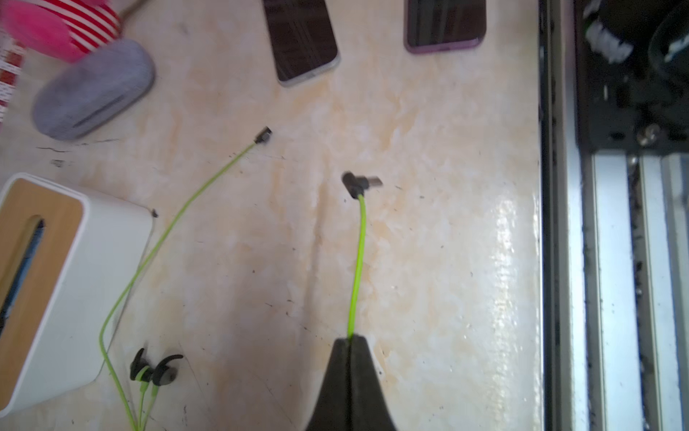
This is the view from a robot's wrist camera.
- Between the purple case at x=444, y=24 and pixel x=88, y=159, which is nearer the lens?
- The purple case at x=444, y=24.
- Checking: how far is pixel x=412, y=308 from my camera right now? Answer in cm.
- 19.8 cm.
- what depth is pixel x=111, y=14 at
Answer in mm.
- 306 mm.
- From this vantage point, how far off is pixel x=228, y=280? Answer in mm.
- 239 mm.
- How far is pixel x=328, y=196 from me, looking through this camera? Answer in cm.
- 22.9 cm.
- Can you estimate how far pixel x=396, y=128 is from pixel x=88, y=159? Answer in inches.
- 14.9 in.
